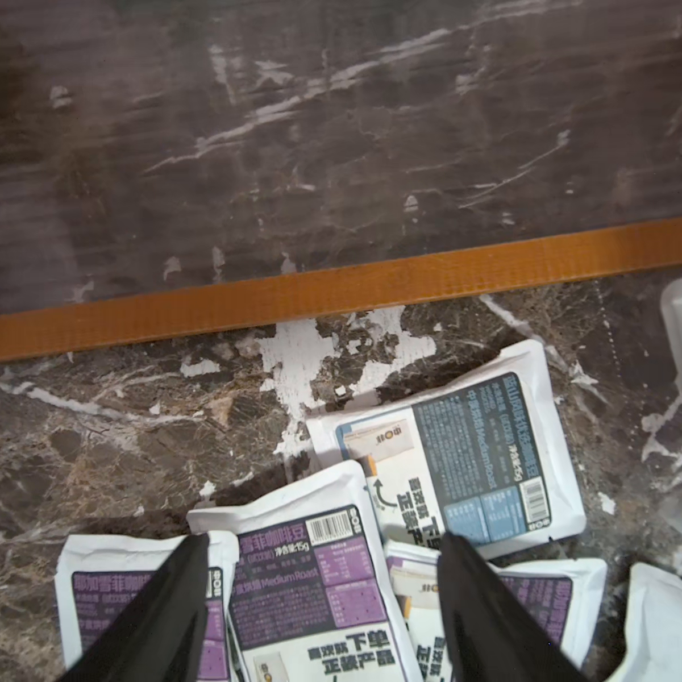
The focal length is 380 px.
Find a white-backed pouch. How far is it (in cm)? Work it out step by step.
Position in the image: (314, 607)
Edges: (229, 619), (387, 570)
Span in pixels = √((387 − 229)² + (619 − 570)²) = 165 px
True span ≈ 8.5 cm
Depth = focal length × true span / span in pixels = 380 × 8.5 / 165 = 19.6 cm
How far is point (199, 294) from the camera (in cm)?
17.7
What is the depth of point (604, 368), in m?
0.20
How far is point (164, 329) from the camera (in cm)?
17.6
